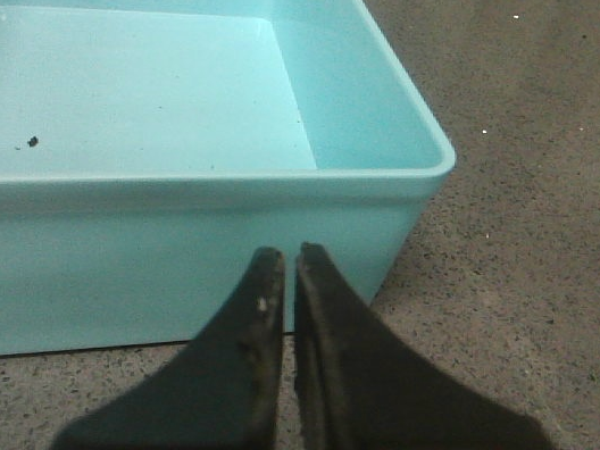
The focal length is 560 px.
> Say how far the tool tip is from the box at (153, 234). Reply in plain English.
I'd put it at 78 mm.
